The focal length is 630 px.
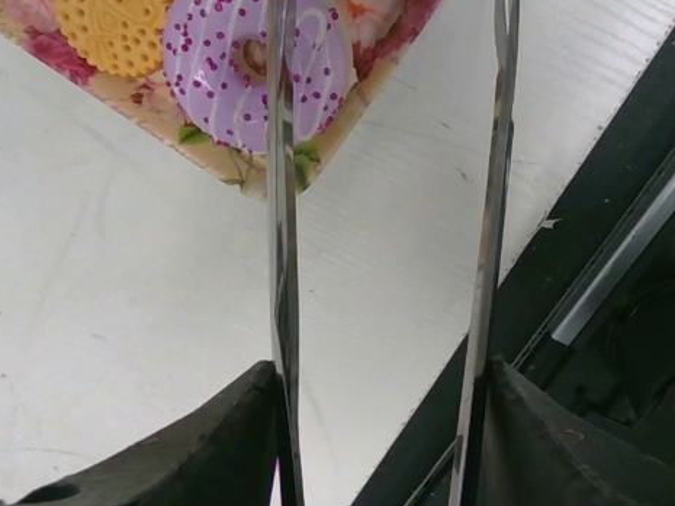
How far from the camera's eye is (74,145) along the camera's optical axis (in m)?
0.293

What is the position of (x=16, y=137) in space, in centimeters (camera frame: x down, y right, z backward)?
(-5.2, -14.3, -29.6)

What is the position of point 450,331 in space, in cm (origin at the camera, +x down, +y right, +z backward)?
(3.9, 5.6, -30.4)

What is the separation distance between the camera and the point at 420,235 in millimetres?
283

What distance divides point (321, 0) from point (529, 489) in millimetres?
179

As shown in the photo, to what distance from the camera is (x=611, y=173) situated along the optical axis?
0.261 metres

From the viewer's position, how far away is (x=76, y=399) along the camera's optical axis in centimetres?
36.7

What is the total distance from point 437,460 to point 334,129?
0.203 metres

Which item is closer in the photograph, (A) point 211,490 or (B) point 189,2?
(A) point 211,490

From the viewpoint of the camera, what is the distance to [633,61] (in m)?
0.235

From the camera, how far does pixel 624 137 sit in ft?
0.828

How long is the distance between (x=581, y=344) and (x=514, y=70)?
0.447 ft

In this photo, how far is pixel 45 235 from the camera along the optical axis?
318 mm

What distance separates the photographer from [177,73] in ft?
0.761

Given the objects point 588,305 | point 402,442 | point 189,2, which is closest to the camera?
point 189,2

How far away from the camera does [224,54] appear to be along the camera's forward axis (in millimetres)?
228

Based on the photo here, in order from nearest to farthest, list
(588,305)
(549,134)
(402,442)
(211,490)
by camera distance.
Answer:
(211,490), (549,134), (588,305), (402,442)

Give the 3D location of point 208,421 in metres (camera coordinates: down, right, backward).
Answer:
(0.028, -0.021, -0.102)

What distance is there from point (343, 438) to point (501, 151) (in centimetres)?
18.4

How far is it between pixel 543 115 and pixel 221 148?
0.134m

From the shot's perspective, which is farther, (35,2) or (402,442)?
(402,442)

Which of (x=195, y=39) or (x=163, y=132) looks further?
(x=163, y=132)

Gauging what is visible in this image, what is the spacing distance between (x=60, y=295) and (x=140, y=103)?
4.82 inches
